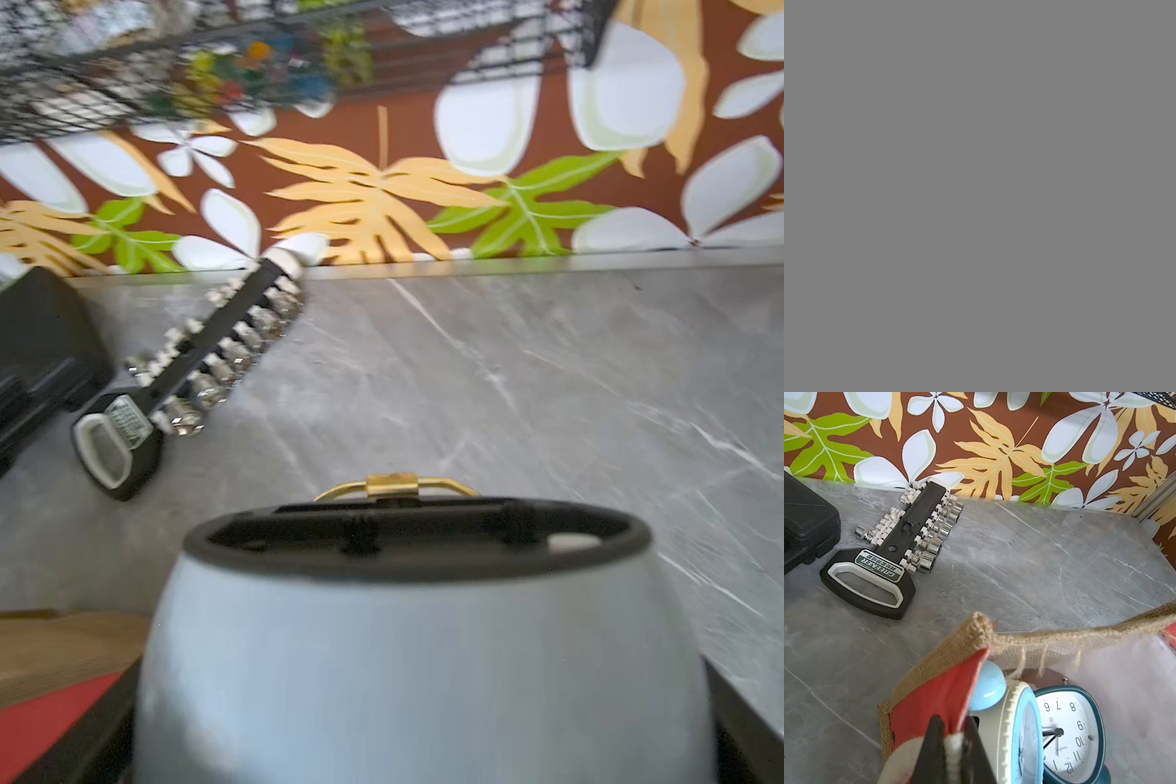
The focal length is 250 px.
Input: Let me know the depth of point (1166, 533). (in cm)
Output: 83.3 centimetres.
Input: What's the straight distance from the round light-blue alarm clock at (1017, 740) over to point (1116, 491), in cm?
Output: 79.0 centimetres.
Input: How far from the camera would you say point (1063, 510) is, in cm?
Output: 69.6 centimetres.
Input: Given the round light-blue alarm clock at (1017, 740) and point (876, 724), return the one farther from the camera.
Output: Point (876, 724).
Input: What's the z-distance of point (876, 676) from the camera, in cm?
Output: 30.5 centimetres.
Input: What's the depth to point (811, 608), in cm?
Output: 31.2 centimetres.
